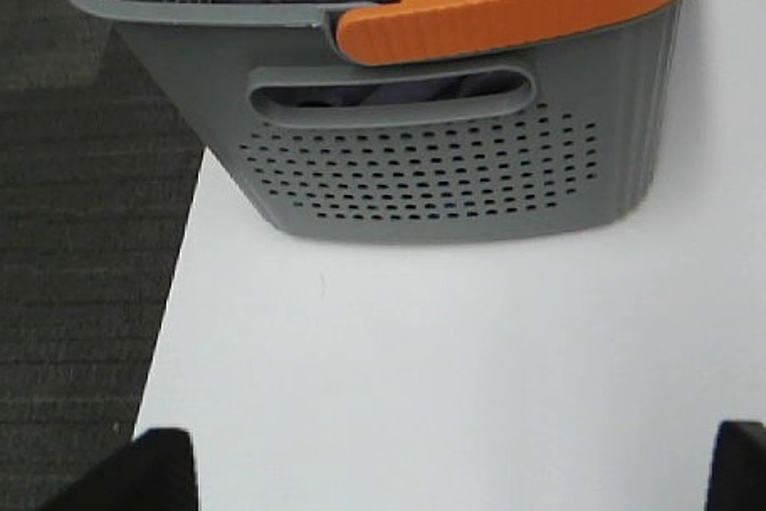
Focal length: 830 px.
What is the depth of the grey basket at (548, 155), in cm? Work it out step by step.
Physical span ≈ 24.8 cm
Edge pixels: (120, 31), (653, 156)
Span in pixels = √((653 - 120)² + (156 - 31)²) = 547 px
Depth = focal length · physical span / span in pixels = 830 · 24.8 / 547 = 37.6 cm
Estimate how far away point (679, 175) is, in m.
0.468
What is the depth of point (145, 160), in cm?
150.4
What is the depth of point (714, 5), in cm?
52.2
